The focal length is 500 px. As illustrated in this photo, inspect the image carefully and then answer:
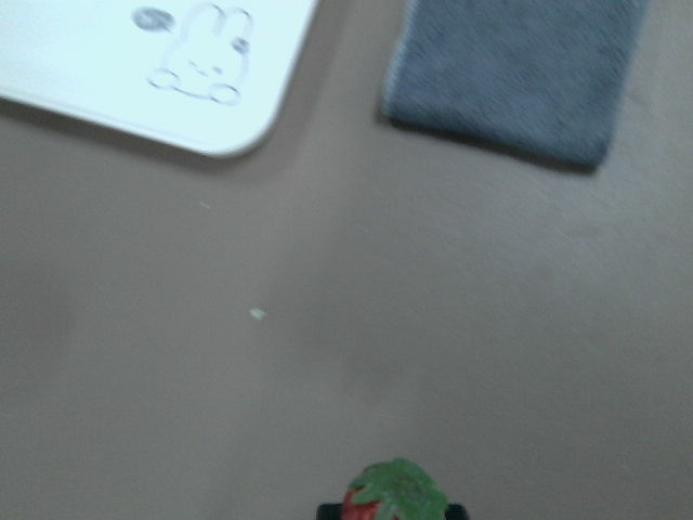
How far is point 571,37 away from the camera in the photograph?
0.26m

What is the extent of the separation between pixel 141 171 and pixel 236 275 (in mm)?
84

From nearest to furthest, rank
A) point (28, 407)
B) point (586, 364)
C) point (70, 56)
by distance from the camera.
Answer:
point (586, 364)
point (28, 407)
point (70, 56)

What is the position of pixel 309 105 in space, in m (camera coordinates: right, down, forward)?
(-0.021, -0.085, 0.278)

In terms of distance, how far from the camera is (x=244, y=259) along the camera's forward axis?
26.2cm

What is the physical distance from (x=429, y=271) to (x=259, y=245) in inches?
3.51

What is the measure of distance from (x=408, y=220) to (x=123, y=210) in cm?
15.6

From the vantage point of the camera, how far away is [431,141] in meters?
0.27

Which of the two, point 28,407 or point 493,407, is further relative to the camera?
point 28,407

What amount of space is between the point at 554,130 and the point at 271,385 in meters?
0.19

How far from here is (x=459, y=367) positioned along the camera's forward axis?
0.24m

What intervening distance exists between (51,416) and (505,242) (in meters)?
0.25

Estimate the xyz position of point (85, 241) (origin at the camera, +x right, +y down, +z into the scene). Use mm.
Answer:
(-144, -10, 275)

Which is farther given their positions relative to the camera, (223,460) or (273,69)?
(273,69)

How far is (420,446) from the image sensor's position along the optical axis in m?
0.23

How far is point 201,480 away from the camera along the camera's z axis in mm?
240

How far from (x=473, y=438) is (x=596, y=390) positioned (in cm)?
6.0

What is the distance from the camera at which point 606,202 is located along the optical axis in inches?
9.75

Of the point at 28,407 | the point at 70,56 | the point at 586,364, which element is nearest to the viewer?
the point at 586,364

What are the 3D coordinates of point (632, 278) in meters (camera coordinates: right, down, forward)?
(0.136, 0.010, 0.238)

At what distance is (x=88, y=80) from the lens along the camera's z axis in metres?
0.30

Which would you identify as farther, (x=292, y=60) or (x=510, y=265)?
(x=292, y=60)

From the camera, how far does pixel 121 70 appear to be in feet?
0.97
